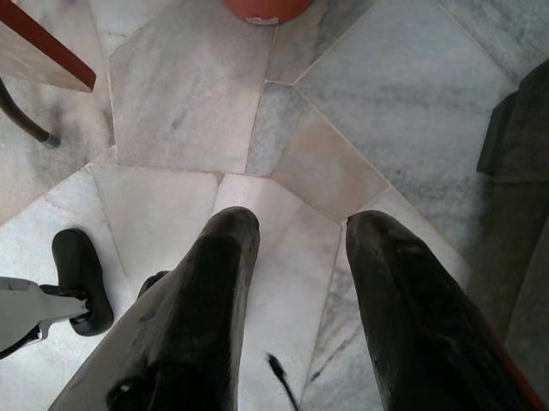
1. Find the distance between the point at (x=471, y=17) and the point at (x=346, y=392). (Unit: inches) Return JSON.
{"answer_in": 28.7}
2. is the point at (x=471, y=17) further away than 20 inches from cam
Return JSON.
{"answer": true}
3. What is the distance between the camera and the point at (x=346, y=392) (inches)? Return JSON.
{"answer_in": 24.9}
